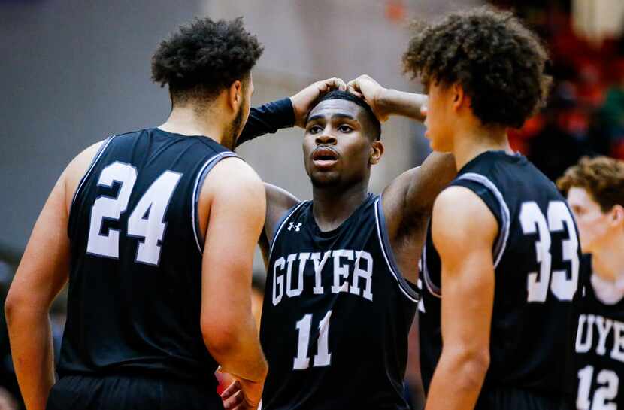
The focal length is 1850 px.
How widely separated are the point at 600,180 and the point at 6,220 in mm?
6618

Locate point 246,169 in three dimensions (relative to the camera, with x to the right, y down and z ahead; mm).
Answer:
(-265, -142, 7469)

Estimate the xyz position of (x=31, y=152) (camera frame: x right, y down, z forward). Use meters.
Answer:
(-2.69, -0.50, 17.80)

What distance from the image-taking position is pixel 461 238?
6.28 meters

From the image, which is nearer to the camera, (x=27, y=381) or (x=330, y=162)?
(x=27, y=381)

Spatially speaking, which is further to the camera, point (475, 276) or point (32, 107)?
point (32, 107)

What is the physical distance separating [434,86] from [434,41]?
0.17 meters

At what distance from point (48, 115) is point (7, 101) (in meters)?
0.45

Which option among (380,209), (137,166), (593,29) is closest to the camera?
(137,166)

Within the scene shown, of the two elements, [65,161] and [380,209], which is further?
[65,161]

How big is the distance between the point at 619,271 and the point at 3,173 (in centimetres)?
717

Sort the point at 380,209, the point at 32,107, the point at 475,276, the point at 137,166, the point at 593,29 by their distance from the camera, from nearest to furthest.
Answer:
the point at 475,276, the point at 137,166, the point at 380,209, the point at 32,107, the point at 593,29

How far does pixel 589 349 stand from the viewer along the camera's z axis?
1240cm

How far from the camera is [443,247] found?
20.9 ft

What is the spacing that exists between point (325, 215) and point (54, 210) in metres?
2.20

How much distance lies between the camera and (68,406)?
7223 mm

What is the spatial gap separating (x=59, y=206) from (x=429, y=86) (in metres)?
1.66

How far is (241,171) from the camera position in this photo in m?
7.41

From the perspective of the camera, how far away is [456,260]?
6.30m

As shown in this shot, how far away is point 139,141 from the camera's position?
7.66 meters

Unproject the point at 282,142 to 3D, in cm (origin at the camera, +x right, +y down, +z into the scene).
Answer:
(-32, -67, 1978)

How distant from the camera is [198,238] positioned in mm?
7285

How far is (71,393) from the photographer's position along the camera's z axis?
23.7 feet
